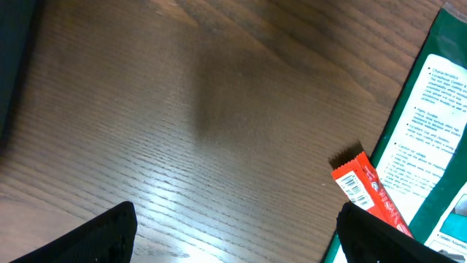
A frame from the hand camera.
The sideways correction needed to align the end effector with the green packet seen at <419, 158> is 6.0 inches to the right.
Taken left-right from the claw, the red stick packet seen at <355, 177> is located 3.8 inches to the right.
The red stick packet seen at <355, 177> is at a depth of 7.5 inches.
In the pointing direction, the distance still to close between the jaws and the green packet seen at <419, 158> is 3.8 inches.
